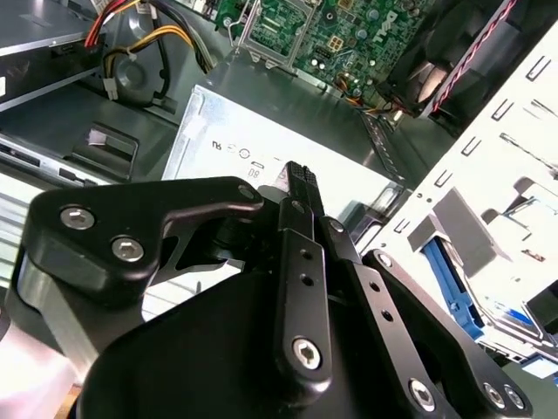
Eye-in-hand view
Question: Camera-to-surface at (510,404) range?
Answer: The surface at (510,404) sits about 78 mm away.

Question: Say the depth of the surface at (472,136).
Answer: 180 mm or so.

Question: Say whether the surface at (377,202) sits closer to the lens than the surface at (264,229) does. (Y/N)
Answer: N

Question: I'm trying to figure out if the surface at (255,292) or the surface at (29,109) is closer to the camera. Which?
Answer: The surface at (255,292) is nearer.

